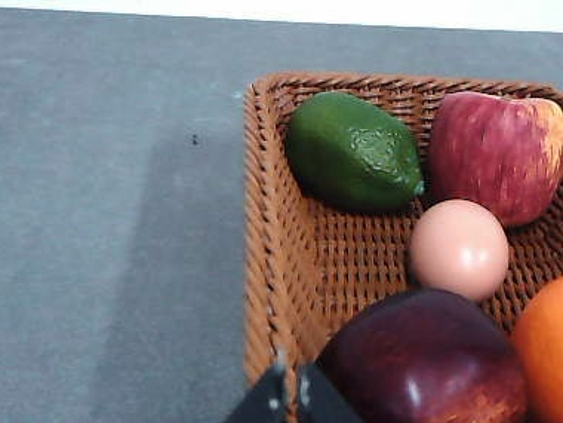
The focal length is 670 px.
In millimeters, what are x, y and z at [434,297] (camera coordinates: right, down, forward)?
(51, 28, 221)

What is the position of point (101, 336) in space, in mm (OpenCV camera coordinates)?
(-79, 55, 298)

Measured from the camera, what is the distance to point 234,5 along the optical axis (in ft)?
2.29

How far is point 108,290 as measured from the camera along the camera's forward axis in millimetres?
325

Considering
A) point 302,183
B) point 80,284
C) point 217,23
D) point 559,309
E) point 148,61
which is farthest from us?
point 217,23

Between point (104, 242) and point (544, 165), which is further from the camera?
point (104, 242)

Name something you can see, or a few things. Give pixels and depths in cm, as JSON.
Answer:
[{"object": "pinkish egg", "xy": [457, 248], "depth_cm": 28.6}]

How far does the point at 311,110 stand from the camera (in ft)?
1.20

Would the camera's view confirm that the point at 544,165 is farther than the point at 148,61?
No

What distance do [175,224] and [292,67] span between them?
269 mm

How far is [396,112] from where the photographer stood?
16.18 inches

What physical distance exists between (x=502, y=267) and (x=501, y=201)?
59 mm

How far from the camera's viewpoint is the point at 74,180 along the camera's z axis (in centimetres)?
41.1

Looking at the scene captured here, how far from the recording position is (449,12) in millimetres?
716

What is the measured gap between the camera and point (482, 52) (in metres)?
0.66

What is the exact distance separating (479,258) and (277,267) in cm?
9.6

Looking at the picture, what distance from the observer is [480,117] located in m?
0.33

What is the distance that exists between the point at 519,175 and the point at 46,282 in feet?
0.78
